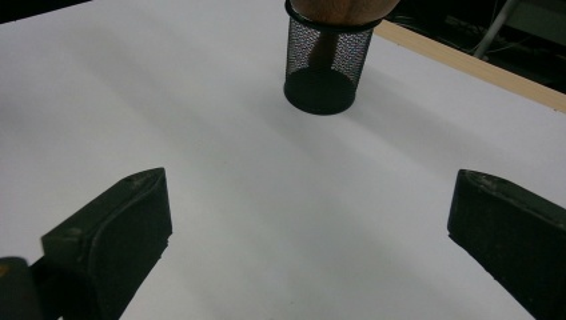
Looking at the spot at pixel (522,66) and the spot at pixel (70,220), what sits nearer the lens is the spot at pixel (70,220).
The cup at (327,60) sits 267 mm from the camera.
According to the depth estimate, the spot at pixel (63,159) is 261 mm from the camera.
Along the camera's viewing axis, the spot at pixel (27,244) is 211 mm out.
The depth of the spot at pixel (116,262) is 63 mm.
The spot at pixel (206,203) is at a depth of 239 mm.
